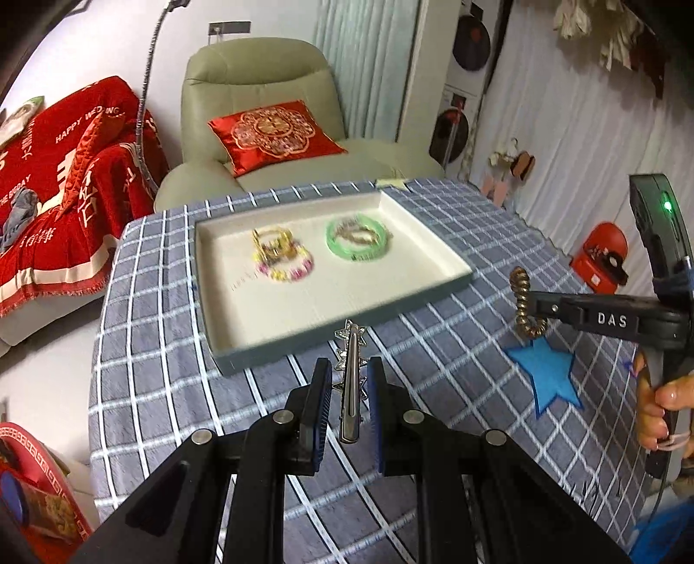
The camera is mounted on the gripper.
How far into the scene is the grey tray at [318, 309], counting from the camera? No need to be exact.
258 mm

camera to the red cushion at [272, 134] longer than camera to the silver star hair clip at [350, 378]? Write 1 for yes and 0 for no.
1

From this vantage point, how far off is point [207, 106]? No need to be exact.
786 mm

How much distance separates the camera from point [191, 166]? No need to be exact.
657 mm

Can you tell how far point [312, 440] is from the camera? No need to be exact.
68 mm

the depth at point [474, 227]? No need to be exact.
440 mm

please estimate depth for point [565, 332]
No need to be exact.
284 mm

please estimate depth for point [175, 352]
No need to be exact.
205 mm

